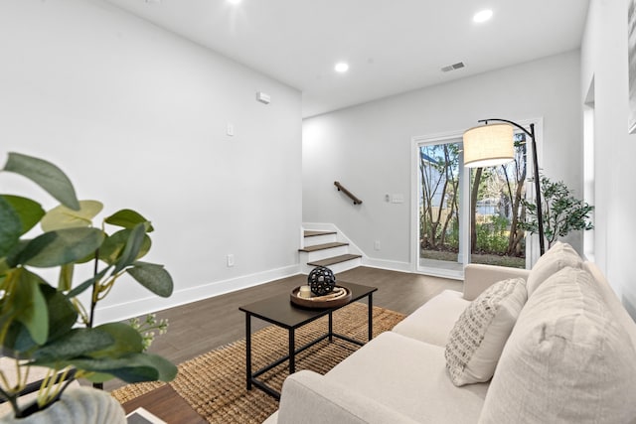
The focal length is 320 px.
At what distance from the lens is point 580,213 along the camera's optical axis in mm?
2891

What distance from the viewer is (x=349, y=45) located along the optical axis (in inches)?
136

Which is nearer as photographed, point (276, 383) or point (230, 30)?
point (276, 383)

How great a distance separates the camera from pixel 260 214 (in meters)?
4.08

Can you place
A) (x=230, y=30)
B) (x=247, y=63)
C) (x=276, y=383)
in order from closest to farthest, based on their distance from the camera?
(x=276, y=383), (x=230, y=30), (x=247, y=63)

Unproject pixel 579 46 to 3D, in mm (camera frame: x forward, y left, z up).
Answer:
(3438, -2807, 1779)

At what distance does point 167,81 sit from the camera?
3.15m

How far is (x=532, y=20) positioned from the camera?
3.00 m

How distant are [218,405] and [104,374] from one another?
142cm

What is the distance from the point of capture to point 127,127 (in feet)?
9.43

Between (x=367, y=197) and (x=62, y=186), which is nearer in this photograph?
(x=62, y=186)

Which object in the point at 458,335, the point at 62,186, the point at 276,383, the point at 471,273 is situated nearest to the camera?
the point at 62,186

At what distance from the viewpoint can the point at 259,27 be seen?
10.2ft

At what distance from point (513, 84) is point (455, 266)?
8.07 ft

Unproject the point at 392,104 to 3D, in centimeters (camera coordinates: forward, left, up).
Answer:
(490, -113, 164)

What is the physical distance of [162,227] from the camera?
3105mm

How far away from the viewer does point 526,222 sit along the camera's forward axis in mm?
3395

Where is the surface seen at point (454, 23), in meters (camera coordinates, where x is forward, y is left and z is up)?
(3.03, -1.29, 1.79)

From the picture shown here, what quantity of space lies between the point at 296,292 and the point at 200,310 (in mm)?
1542

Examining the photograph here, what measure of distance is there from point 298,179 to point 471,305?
3636 millimetres

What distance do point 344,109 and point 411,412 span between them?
5075mm

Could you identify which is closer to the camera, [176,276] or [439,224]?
[176,276]

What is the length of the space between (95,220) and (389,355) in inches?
95.2
